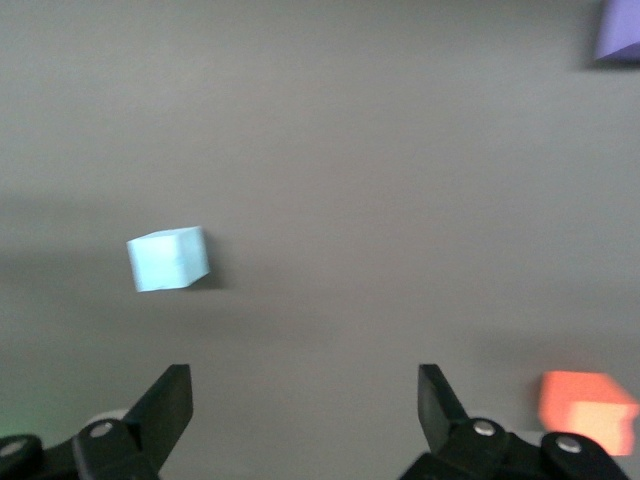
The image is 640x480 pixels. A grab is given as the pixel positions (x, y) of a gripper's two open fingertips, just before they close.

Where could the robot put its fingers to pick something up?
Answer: [[161, 222], [181, 290]]

